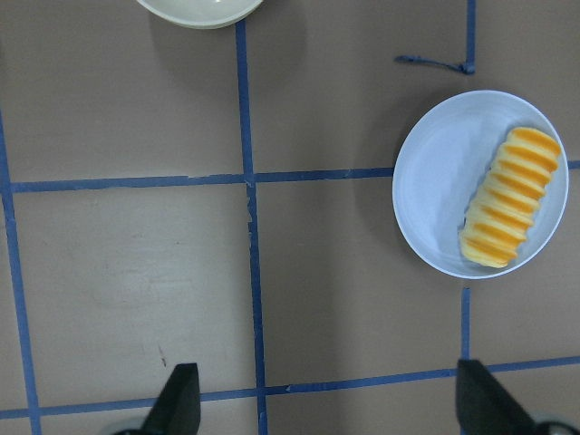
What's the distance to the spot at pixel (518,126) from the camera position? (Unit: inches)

18.3 inches

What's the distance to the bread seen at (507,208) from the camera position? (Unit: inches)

17.2 inches

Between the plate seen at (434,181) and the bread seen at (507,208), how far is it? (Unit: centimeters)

7.9 centimeters

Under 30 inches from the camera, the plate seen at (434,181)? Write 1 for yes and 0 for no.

1

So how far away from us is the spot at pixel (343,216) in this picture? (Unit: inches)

18.1 inches

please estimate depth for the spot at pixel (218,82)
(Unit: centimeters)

42.8 centimeters

